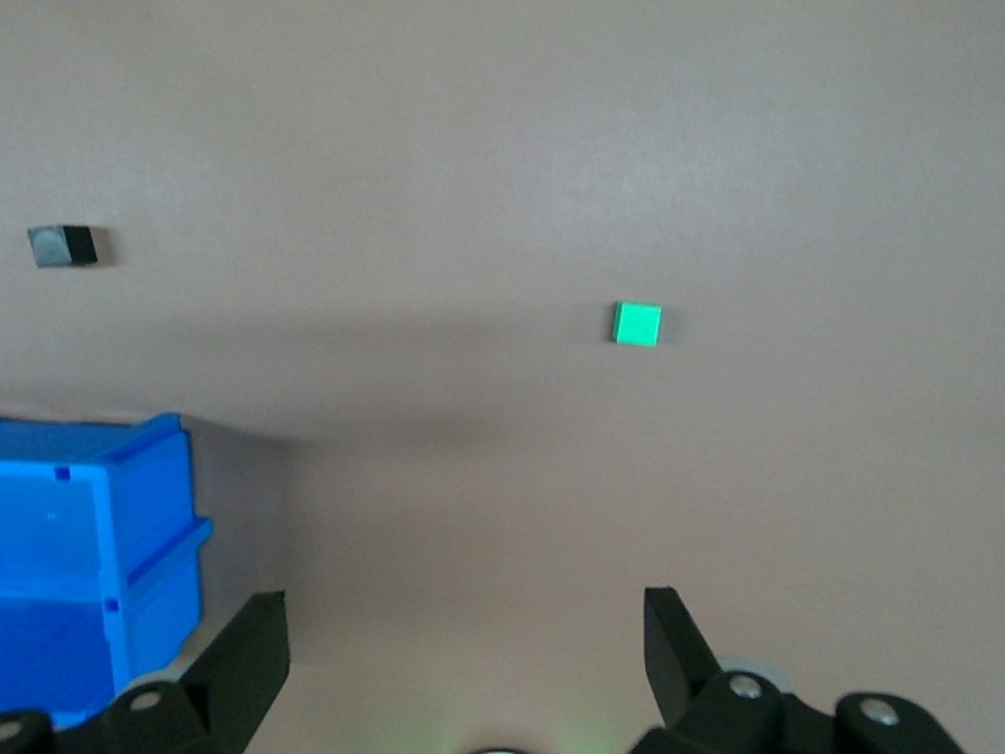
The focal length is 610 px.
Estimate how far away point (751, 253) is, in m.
0.551
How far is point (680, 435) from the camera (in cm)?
59.3
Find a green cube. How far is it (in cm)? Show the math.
Pixel: (636, 324)
Edges: (614, 322), (660, 326)
Size in the image = √((660 − 614)² + (326 − 322)²) = 46 px
Actual size ≈ 4.2 cm
Distance from the camera = focal length × actual size / size in the image = 610 × 4.2 / 46 = 55.7 cm
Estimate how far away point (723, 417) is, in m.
0.586
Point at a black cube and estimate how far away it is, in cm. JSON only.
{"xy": [63, 245], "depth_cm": 54.4}
